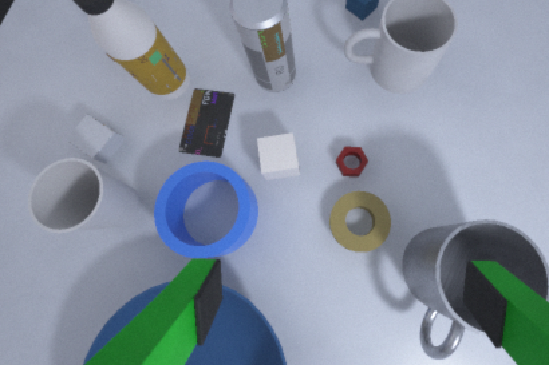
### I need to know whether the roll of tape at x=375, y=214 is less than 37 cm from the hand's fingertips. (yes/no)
yes

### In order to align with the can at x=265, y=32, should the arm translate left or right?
left

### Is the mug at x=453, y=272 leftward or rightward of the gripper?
right

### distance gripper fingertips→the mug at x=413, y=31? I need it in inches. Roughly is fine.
about 15 in

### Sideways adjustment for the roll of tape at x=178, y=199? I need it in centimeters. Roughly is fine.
16 cm to the left

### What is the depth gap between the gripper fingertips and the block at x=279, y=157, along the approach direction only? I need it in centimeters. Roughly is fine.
about 25 cm

